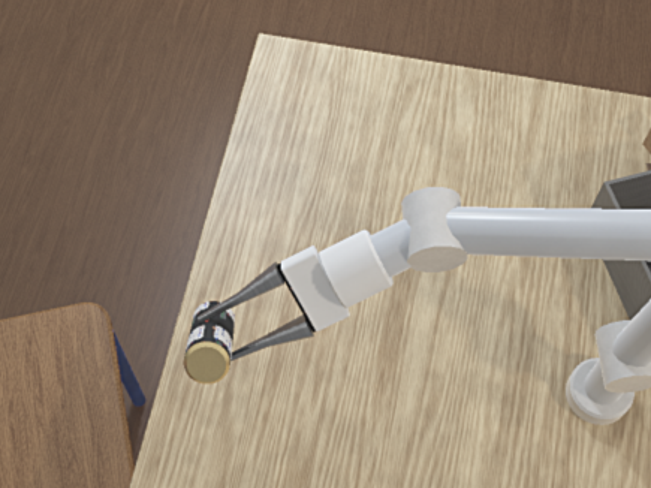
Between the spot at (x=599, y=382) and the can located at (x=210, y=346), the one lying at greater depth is the spot at (x=599, y=382).
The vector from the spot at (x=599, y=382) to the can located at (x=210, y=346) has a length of 0.57 m.
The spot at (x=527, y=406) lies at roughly 1.48 m from the camera.
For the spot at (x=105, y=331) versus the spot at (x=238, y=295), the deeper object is the spot at (x=105, y=331).
